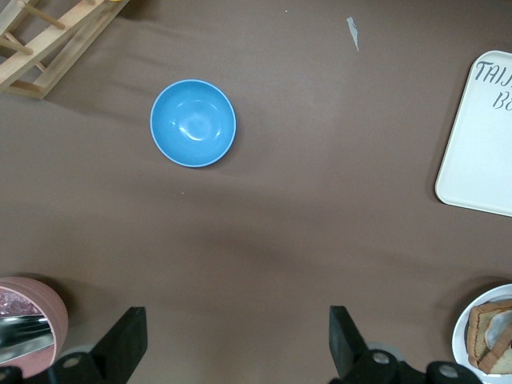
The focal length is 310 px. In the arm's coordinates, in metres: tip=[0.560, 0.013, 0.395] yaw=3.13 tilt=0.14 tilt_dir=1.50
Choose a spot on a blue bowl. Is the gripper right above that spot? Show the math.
Blue bowl: pixel (193, 122)
Going straight down, the gripper lands at: (254, 180)
Offset right in the image ≈ -0.101 m
Offset up in the image ≈ 0.104 m
Image right, in the arm's axes = (cos(yaw), sin(yaw)) = (cos(3.13), sin(3.13)) = (-1.000, 0.012)
Image up, in the arm's axes = (-sin(yaw), cos(yaw)) = (-0.012, -1.000)
Move = offset right × image right + offset up × image up = -0.101 × (-1.000, 0.012) + 0.104 × (-0.012, -1.000) = (0.100, -0.105) m
Target = tip + move = (0.560, 0.013) + (0.100, -0.105) = (0.660, -0.092) m
Distance to move = √(0.100² + (-0.105)²) = 0.145 m
Lined up (within 0.02 m)? 0.145 ≥ 0.02, so no
